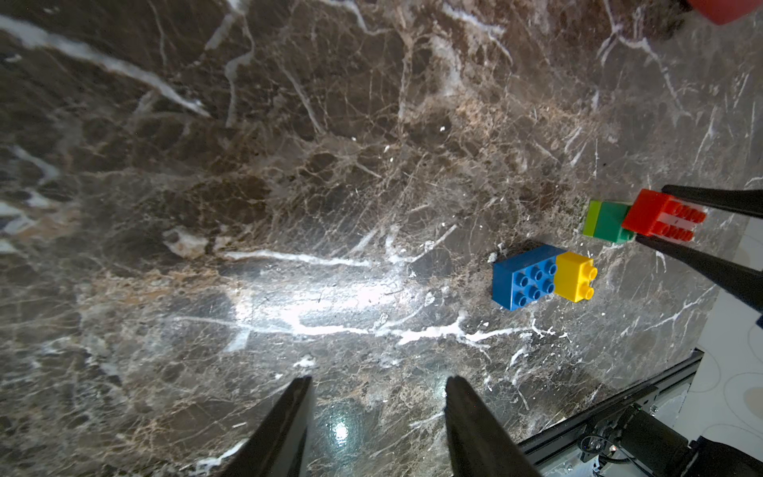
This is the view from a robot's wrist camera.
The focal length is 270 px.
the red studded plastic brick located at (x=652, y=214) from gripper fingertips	25.0 centimeters
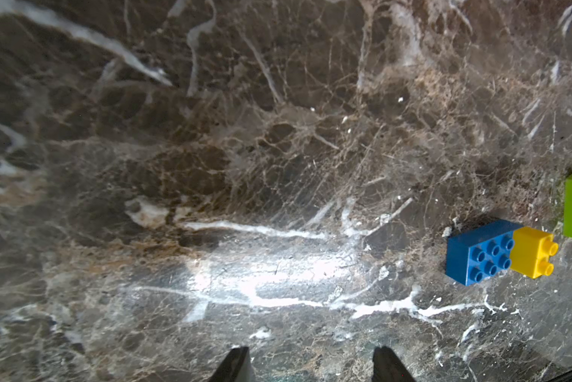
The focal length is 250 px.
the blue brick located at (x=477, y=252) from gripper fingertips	15.5 centimeters
